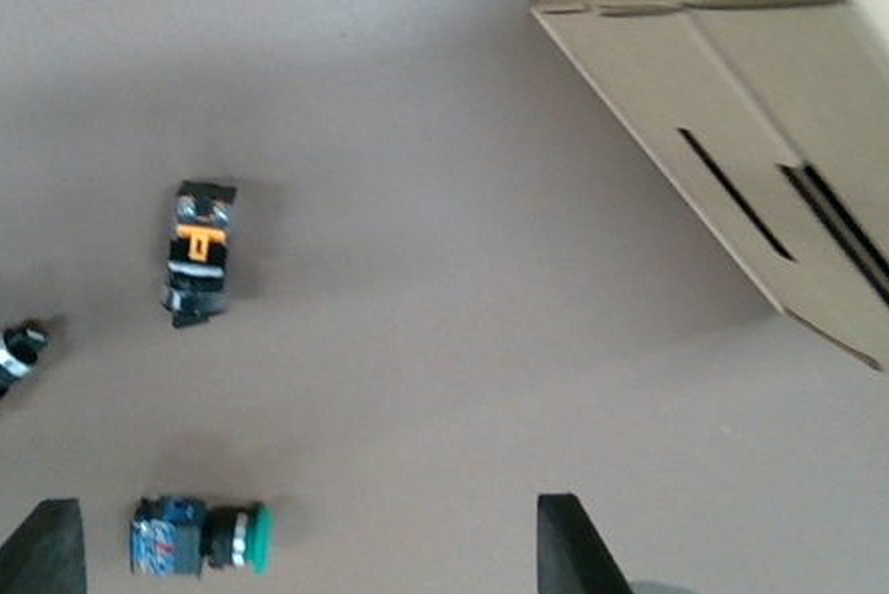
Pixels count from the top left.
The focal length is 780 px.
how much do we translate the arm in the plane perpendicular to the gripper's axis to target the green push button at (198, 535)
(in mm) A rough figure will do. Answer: 80 mm to the left; 147 mm down
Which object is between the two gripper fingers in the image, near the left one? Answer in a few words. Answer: The green push button
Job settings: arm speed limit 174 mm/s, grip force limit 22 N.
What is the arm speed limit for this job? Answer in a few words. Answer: 174 mm/s
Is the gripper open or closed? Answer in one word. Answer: Open
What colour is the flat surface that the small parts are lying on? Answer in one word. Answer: Grey
